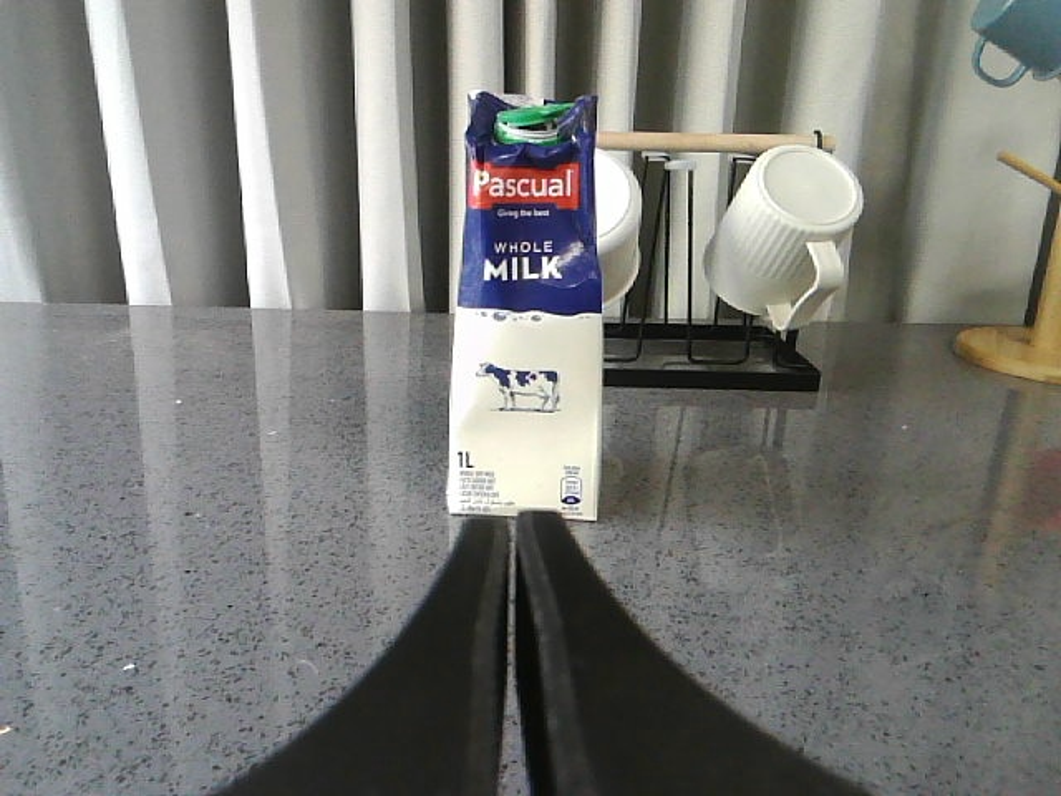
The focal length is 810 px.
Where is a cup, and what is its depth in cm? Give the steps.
Position in the image: (771, 257)
Endpoints: (750, 312), (831, 156)
Apparent size = sqrt((831 - 750)^2 + (312 - 156)^2) = 176 px
True size: about 11.8 cm
Distance = focal length * true size / apparent size = 810 * 11.8 / 176 = 54.3 cm
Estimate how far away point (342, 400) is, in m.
0.559
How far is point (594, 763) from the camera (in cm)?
6.1
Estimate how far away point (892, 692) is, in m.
0.295
